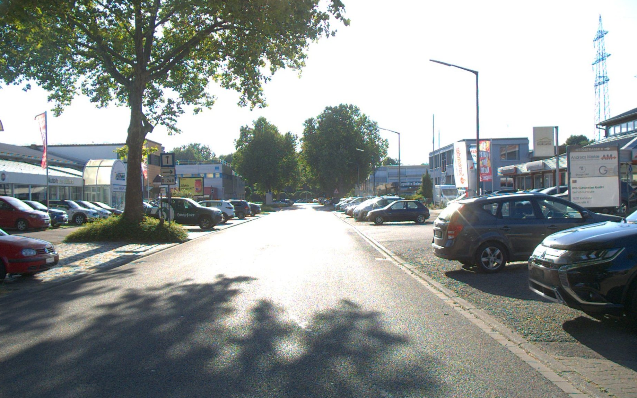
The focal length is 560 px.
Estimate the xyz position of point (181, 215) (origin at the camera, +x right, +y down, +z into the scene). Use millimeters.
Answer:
(-8111, 926, 33121)

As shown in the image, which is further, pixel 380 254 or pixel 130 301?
pixel 380 254

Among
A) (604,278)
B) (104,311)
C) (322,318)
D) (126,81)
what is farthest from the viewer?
(126,81)

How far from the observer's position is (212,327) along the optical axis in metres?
6.94

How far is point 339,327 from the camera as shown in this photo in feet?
22.9

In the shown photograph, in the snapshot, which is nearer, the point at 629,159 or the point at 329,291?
the point at 329,291

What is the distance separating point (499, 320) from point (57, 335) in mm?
5500

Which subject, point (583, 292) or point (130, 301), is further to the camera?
point (130, 301)

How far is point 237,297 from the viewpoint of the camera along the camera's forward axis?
907 centimetres

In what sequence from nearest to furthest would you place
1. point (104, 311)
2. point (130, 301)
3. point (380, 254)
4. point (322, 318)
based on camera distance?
point (322, 318) < point (104, 311) < point (130, 301) < point (380, 254)

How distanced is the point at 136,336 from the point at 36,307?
143 inches

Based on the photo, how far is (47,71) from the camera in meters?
26.8

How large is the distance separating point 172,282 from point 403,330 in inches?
235

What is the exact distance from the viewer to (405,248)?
18228 millimetres

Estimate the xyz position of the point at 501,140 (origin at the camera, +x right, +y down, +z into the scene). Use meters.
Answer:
(22.00, -6.75, 67.17)

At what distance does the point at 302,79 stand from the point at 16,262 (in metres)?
18.4

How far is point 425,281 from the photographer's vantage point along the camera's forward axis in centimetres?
1118

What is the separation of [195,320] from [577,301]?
4.76 meters

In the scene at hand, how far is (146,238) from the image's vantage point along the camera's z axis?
2273 cm

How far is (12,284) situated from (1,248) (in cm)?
83

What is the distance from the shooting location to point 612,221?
285 inches

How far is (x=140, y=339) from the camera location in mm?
6324

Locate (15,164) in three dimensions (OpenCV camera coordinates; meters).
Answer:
(-25.74, -2.79, 47.57)
